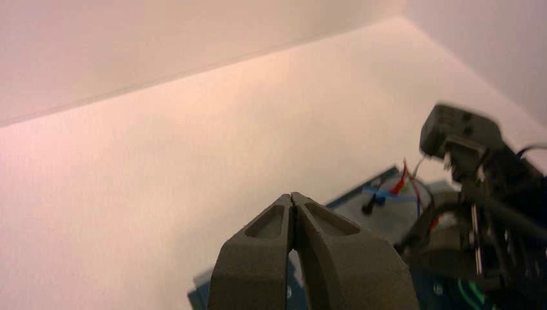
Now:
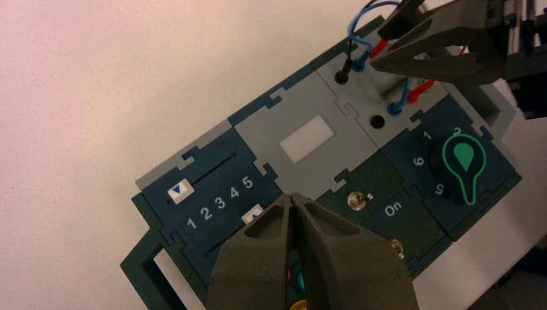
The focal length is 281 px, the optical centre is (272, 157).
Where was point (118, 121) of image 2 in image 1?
[176, 225]
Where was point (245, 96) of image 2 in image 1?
hidden
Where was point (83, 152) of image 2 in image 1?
[141, 248]
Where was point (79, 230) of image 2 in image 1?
out of view
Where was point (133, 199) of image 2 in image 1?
[189, 296]
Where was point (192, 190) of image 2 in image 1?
hidden
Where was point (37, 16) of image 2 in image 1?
[136, 140]
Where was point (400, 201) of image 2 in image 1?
out of view
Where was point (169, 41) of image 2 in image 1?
[228, 167]
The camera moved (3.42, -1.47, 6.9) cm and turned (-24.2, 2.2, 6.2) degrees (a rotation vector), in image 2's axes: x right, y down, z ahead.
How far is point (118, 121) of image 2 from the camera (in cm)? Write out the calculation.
In image 1: (176, 225)
Lens distortion: small
With the camera's turn undone = (176, 225) rotated by (24.2, -2.2, -6.2) degrees = (167, 115)
Shift in x = 167 − 118 = 49 px
Pixels from centre = 167 − 272 = -105 px
Depth = (focal length × move right − pixels from centre × move ahead) / shift = (281 × 3.42 − (-105) × 6.9) / 49 = (961.02 − (-724.5)) / 49 = 1685.52 / 49 = 34.4 cm
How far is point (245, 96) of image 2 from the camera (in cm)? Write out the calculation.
In image 1: hidden, so can't triangulate
Estimated depth ≈ 35.6 cm
